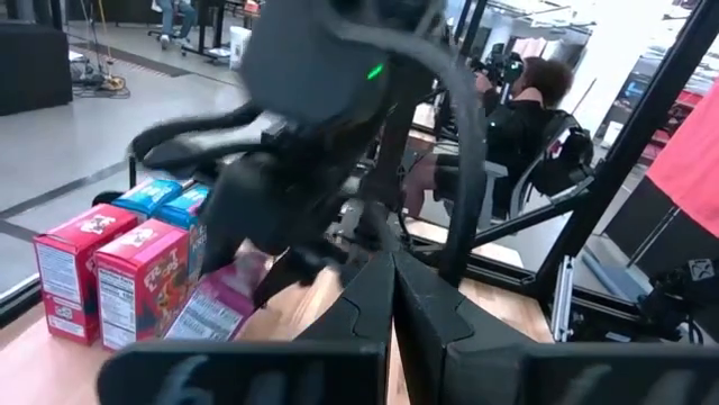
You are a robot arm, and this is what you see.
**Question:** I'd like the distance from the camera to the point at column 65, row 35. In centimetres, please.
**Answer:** Approx. 281.7 centimetres

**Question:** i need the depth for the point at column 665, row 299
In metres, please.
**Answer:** Approx. 0.700 metres

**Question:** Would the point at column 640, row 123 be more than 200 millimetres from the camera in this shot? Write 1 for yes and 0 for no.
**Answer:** 1

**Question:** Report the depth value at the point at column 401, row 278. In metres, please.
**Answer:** Approx. 0.086 metres

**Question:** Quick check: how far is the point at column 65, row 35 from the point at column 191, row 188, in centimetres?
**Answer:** Approx. 343.8 centimetres

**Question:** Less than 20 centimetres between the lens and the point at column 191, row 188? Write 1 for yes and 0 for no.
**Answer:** 0

